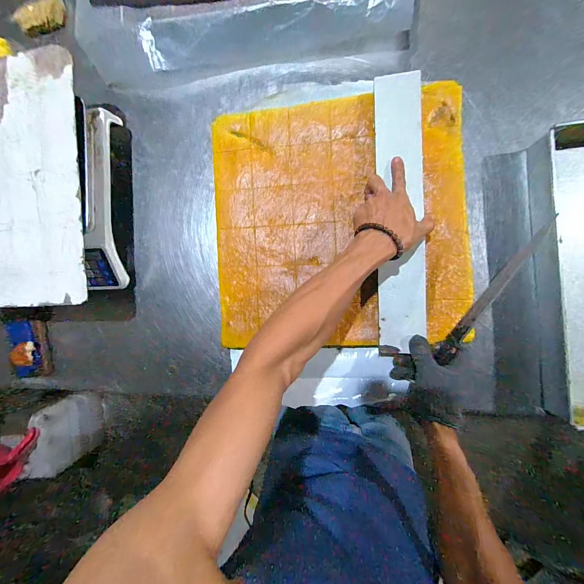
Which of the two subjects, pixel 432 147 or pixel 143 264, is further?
pixel 143 264

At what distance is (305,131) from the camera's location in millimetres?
506

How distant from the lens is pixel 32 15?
57.1cm

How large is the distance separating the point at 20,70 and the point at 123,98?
5.79 inches

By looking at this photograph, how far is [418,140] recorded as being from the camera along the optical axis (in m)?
0.452

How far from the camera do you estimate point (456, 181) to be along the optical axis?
1.522 ft

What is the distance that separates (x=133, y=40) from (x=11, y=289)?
0.496 metres

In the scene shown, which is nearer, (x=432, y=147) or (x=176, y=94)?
(x=432, y=147)

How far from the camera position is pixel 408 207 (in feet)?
1.328

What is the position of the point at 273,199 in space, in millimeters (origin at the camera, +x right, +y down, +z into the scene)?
(-33, -165, 514)

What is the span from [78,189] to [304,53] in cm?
44.8

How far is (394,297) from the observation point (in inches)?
18.10

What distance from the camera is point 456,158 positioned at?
0.468m

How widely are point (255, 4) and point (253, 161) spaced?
24.9 centimetres

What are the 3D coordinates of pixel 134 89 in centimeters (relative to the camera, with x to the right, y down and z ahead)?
(-29.8, -38.5, 54.6)

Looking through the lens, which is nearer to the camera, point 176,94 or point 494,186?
point 494,186

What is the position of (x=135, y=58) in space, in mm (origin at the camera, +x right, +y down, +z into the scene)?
(-290, -433, 534)

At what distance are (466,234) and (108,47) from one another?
0.712m

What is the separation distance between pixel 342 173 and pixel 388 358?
33.1cm

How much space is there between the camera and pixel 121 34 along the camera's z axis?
52.5 centimetres

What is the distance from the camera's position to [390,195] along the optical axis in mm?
409
